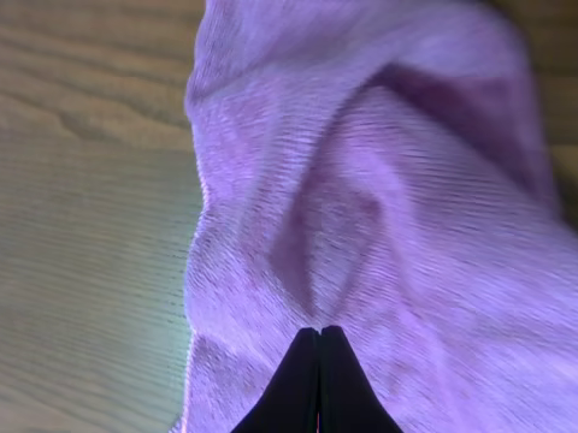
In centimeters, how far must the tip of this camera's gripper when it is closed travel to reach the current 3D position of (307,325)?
5.5

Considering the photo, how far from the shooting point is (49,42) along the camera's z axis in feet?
0.669

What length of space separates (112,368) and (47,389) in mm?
58

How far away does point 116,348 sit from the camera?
0.765ft

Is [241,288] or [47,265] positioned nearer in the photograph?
[241,288]

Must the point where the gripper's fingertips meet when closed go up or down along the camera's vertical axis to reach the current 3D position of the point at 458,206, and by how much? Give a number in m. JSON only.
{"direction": "up", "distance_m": 0.038}

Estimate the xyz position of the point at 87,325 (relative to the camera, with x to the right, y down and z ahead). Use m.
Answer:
(-0.117, 0.064, 0.237)

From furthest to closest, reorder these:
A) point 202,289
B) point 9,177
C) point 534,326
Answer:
point 9,177 > point 202,289 > point 534,326

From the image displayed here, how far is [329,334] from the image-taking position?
86 mm

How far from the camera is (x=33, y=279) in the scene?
24.3 cm

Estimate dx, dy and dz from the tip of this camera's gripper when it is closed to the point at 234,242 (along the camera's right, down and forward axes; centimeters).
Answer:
(-2.7, -2.5, 5.1)

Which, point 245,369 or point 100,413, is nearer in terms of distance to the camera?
point 245,369

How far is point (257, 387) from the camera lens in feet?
0.580

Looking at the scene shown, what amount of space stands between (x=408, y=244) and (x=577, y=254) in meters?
0.055

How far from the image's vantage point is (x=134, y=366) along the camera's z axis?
0.232 meters

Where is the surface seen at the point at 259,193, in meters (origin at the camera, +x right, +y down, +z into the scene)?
(-0.010, -0.008, 0.138)

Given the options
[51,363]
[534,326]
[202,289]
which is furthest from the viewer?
[51,363]

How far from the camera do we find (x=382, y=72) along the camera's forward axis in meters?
0.133

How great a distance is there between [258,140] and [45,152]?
142mm

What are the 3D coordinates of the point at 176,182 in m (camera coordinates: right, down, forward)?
(-0.055, -0.017, 0.197)

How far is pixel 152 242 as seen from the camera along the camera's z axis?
209 millimetres

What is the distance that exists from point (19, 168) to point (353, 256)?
0.639 ft

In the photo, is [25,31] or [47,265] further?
[47,265]

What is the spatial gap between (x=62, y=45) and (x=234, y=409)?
198mm

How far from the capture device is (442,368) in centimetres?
15.3

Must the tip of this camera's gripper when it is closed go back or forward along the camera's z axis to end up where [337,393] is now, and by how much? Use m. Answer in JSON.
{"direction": "back", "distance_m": 0.033}

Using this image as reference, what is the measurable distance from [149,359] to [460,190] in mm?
191
